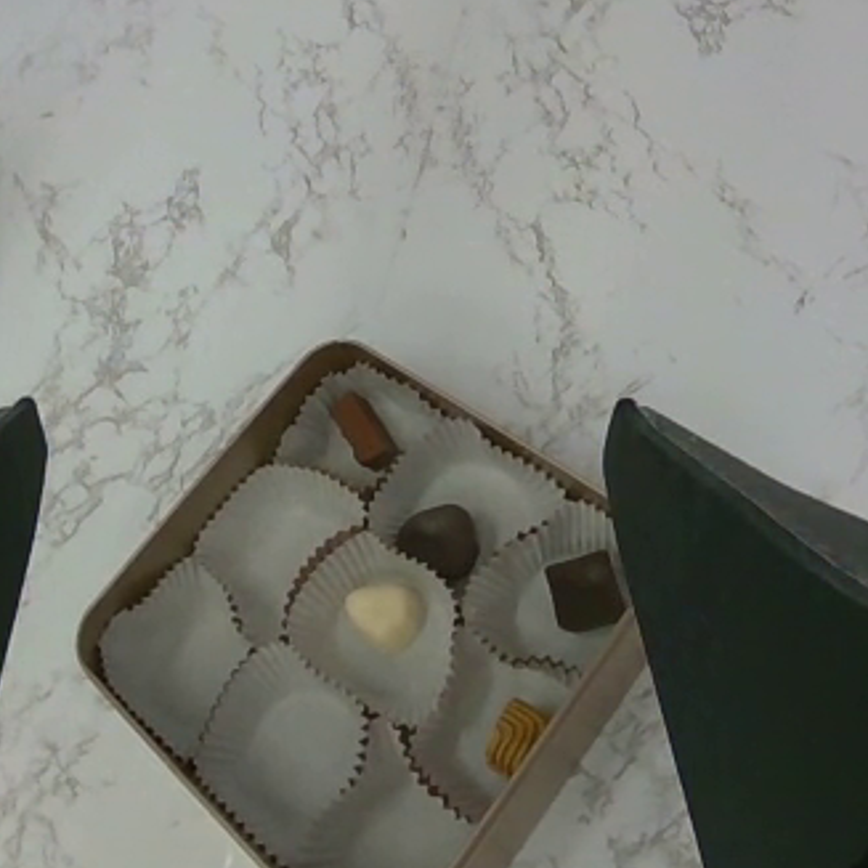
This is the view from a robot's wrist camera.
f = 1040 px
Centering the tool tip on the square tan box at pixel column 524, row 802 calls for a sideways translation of 6.9 cm right.
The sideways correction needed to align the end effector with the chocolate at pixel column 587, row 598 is 10.4 cm right.
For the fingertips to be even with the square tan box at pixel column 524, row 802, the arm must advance 1.6 cm.
